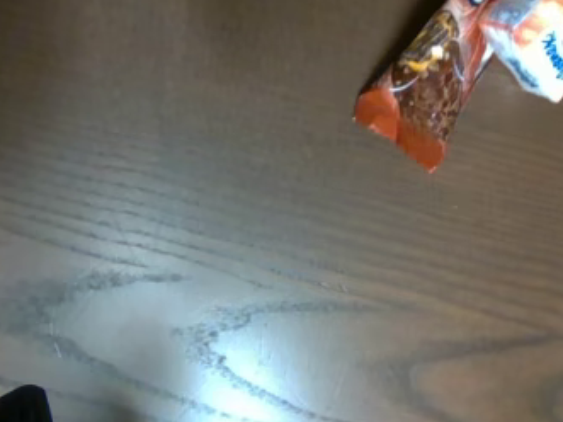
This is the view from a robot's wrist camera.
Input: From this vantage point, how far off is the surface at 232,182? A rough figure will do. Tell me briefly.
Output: The distance from the camera to the surface at 232,182 is 0.28 meters.
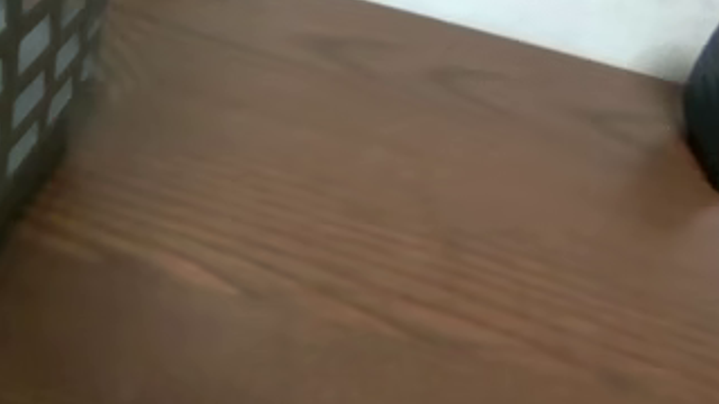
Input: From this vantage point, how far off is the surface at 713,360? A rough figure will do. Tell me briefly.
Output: The distance from the camera to the surface at 713,360 is 0.35 meters.
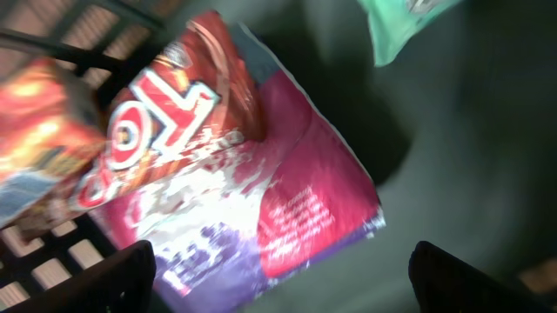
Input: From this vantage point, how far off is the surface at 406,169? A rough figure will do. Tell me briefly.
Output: The distance from the camera to the surface at 406,169 is 0.17 meters.
